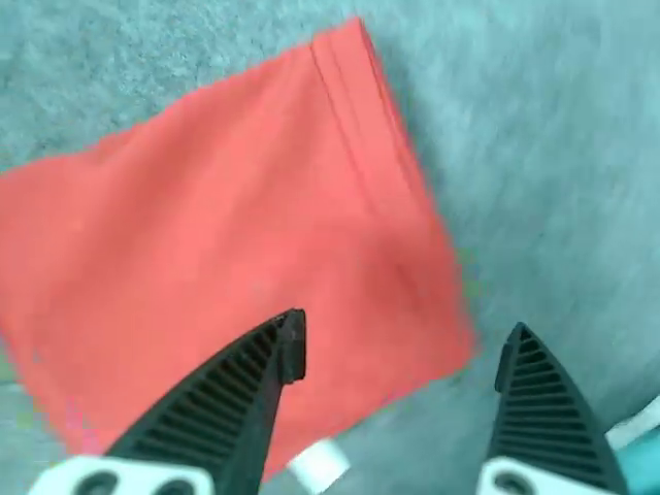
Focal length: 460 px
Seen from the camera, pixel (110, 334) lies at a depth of 18.4 centimetres.
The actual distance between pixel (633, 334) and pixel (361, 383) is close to 13.5 centimetres.
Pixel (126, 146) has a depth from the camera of 18.1 centimetres.
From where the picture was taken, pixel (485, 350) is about 21.6 centimetres away.
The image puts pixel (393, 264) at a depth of 20.3 centimetres.
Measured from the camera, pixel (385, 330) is 20.7 centimetres away.
